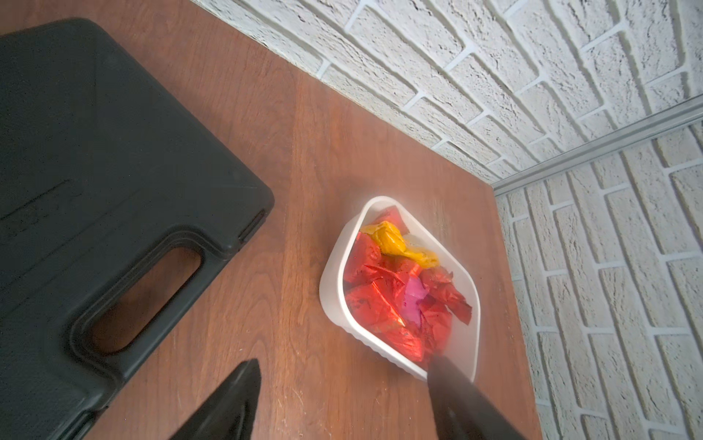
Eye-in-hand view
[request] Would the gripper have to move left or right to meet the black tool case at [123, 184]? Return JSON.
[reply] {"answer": "left"}
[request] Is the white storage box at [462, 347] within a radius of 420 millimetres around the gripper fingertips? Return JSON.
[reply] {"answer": true}
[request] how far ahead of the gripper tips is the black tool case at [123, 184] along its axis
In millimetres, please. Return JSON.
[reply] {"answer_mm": 99}
